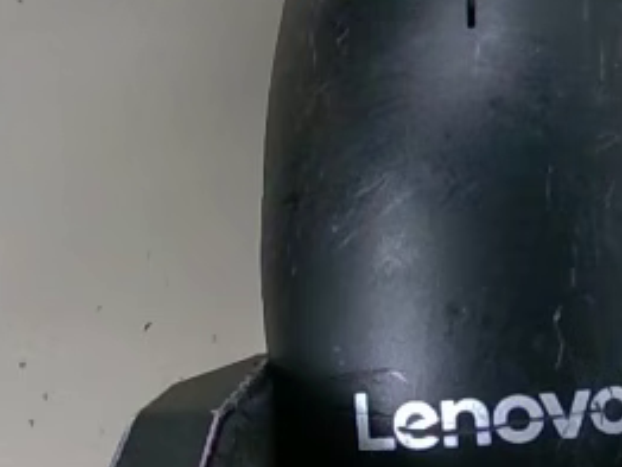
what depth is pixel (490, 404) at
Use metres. 0.08
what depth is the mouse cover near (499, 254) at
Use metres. 0.09
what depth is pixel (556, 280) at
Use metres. 0.08
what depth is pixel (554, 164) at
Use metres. 0.09
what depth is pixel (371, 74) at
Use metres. 0.10
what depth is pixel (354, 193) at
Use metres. 0.09
